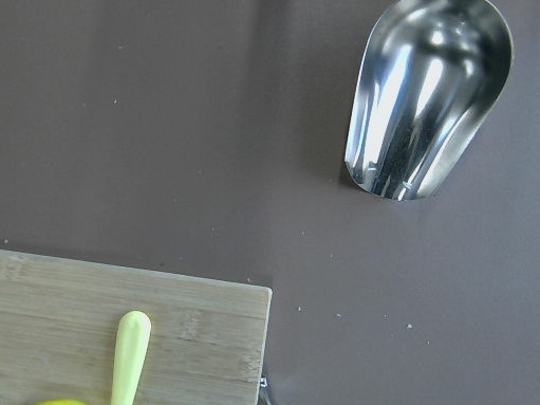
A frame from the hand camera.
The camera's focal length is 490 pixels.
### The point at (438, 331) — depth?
Roughly 35.5 centimeters.

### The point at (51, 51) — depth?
Roughly 37.4 centimeters.

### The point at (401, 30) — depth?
Roughly 33.1 centimeters.

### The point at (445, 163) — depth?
Roughly 33.7 centimeters.

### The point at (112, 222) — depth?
Roughly 36.8 centimeters.

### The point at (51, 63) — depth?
Roughly 37.4 centimeters.

